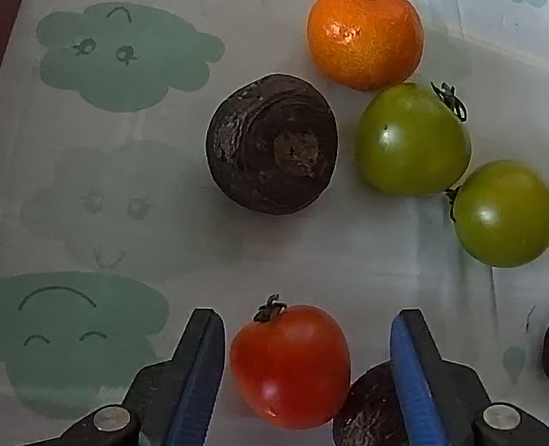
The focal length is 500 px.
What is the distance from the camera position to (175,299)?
0.15 meters

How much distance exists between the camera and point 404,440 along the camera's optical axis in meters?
0.12

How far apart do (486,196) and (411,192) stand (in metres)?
0.02

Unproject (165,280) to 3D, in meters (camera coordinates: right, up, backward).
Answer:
(-0.033, -0.017, -0.147)

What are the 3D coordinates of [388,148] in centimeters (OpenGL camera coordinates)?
(3.4, 2.2, -14.5)

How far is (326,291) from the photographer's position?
0.16 meters

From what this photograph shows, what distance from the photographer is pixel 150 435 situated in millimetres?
75

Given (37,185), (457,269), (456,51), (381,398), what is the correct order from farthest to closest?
1. (456,51)
2. (457,269)
3. (37,185)
4. (381,398)

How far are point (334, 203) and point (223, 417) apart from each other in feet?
0.25

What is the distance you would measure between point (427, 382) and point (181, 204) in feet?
0.31

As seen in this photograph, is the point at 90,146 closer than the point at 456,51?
Yes

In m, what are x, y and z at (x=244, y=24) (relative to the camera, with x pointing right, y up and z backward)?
(-0.012, 0.073, -0.174)

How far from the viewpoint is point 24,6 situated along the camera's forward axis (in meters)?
0.16

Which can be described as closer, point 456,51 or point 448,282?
point 448,282

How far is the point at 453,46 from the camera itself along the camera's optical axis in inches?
7.57

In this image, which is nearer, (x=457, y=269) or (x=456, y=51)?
(x=457, y=269)

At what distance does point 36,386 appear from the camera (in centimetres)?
13.1

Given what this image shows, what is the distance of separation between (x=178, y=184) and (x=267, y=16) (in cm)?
7.4

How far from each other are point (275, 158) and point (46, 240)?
0.07m

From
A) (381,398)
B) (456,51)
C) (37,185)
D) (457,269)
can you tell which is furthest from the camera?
(456,51)

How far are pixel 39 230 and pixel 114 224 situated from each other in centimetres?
2.4

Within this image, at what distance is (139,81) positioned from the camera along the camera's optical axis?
16.0 cm

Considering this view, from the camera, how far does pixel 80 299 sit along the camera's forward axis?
140 millimetres
